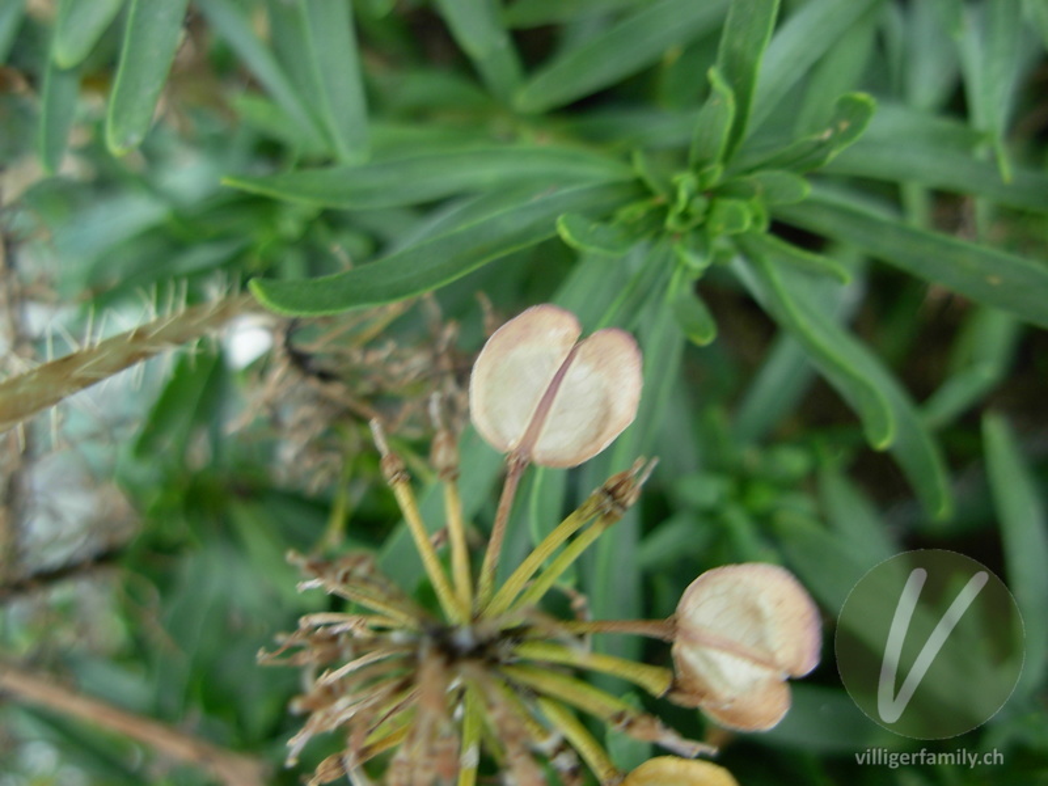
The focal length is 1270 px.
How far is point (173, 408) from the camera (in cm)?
7.6
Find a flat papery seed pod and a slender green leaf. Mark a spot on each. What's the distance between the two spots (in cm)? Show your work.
Flat papery seed pod: pixel (554, 388), depth ≈ 5.3 cm
Slender green leaf: pixel (436, 174), depth ≈ 6.9 cm
Difference in the image plane ≈ 1.3 cm
Depth difference = 6.9 - 5.3 = 1.6 cm
Total distance = sqrt(difference in the image plane^2 + depth difference^2) = sqrt(1.3^2 + 1.6^2) = 2.1 cm
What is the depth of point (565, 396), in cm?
5.3
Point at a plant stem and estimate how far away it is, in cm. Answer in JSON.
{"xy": [418, 525], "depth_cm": 5.3}
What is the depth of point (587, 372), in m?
0.05
